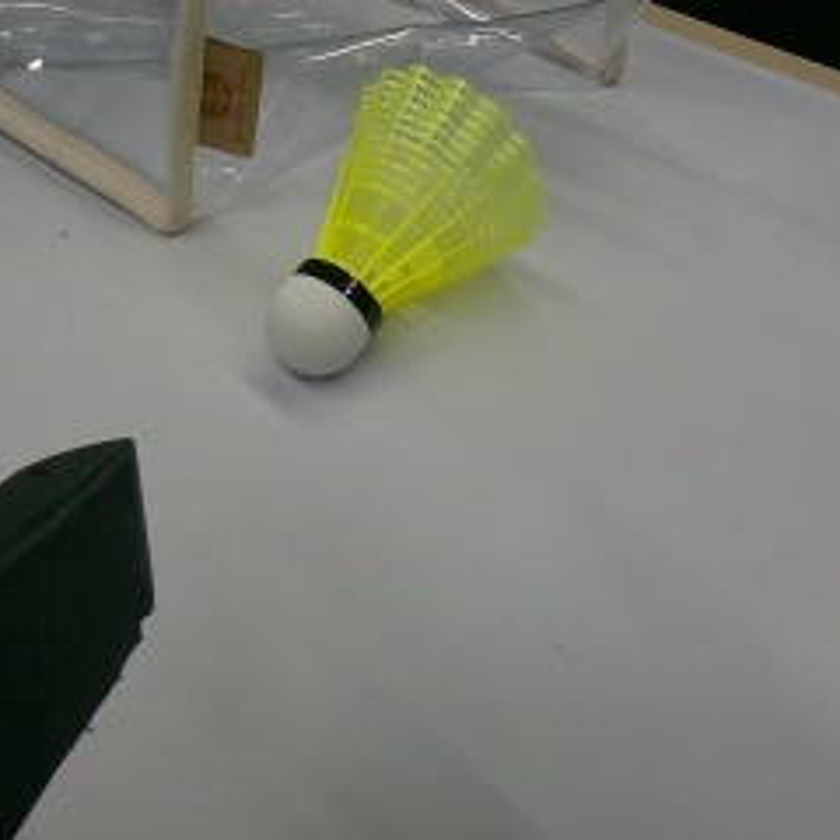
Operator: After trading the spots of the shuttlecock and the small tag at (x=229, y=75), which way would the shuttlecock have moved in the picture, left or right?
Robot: left
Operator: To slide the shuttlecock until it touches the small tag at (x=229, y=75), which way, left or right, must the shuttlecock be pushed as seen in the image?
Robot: left
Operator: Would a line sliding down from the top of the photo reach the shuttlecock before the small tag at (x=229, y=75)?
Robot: no
